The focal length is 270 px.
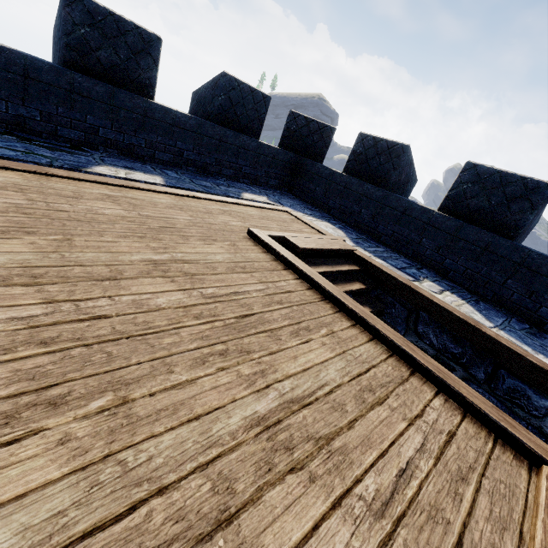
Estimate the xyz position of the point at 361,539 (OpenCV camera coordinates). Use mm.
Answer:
(322, 971, 1004)

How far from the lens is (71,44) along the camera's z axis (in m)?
4.08

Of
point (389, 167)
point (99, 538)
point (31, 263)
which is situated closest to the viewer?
point (99, 538)

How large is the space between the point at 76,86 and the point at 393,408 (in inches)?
227

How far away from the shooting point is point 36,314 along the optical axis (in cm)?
137

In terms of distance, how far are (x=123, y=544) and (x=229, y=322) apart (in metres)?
1.15

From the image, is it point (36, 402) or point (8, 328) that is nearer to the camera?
point (36, 402)

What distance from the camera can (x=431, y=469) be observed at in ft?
4.53

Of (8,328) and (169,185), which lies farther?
(169,185)

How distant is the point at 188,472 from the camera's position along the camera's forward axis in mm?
1012

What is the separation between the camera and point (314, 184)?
23.6 feet

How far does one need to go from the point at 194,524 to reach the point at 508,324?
4.78 metres

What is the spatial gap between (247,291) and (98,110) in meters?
4.41

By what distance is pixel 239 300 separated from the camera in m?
2.12

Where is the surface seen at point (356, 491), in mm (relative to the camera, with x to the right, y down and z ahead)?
(345, 911, 1146)

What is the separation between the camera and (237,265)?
2.63 metres

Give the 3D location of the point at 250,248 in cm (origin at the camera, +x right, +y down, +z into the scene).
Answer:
(-27, -29, 313)

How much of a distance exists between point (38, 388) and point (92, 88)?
4.98 metres

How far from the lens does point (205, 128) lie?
18.4 feet

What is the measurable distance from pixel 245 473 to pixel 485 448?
1495mm

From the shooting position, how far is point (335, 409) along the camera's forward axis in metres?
1.49

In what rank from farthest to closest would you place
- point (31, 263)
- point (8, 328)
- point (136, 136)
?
point (136, 136) > point (31, 263) > point (8, 328)

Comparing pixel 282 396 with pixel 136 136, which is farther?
pixel 136 136
